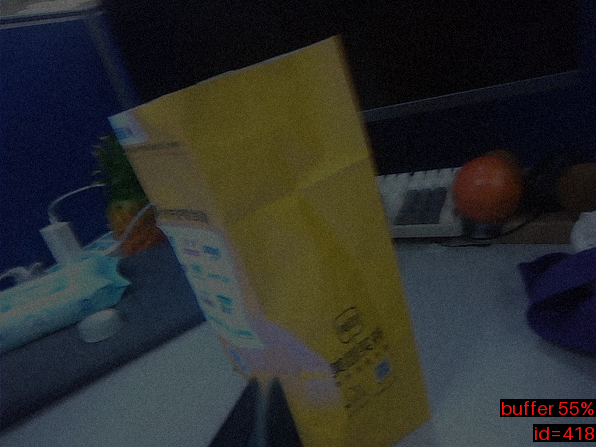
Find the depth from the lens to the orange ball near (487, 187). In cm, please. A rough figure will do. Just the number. 48
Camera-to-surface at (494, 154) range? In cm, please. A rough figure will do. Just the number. 54
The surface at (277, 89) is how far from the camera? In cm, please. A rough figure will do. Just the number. 22
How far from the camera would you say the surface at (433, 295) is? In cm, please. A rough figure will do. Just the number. 46
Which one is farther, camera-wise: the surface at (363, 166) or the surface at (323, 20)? surface at (323, 20)
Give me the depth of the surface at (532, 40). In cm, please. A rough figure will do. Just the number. 44
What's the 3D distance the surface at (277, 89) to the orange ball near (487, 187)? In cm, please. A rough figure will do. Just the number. 34
